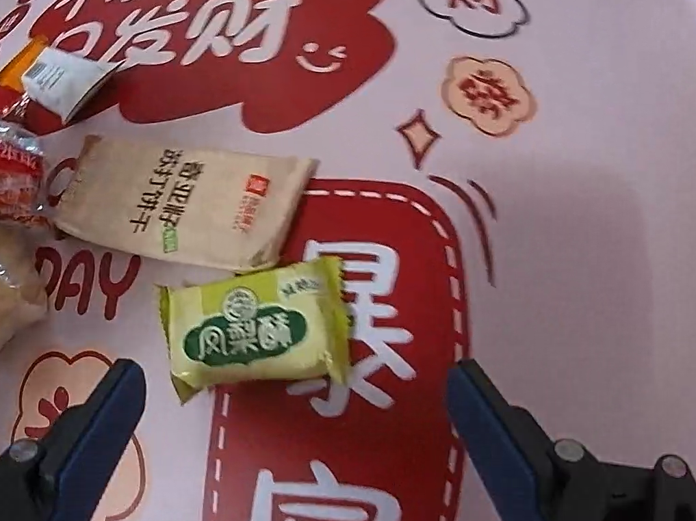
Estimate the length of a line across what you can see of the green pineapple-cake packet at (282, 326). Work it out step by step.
Physical size ≈ 6.9 cm
Edge pixels: (166, 341), (349, 319)
Size in the image = √((349 − 166)² + (341 − 319)²) = 184 px
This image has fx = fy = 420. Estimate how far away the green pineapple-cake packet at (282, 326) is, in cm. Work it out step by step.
Distance from the camera = focal length × physical size / size in the image = 420 × 6.9 / 184 = 15.8 cm
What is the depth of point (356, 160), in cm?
18.7
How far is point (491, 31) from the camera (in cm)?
21.0
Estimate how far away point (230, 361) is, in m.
0.142
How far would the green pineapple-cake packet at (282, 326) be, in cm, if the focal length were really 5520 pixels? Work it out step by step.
Distance from the camera = focal length × physical size / size in the image = 5520 × 6.9 / 184 = 207.0 cm
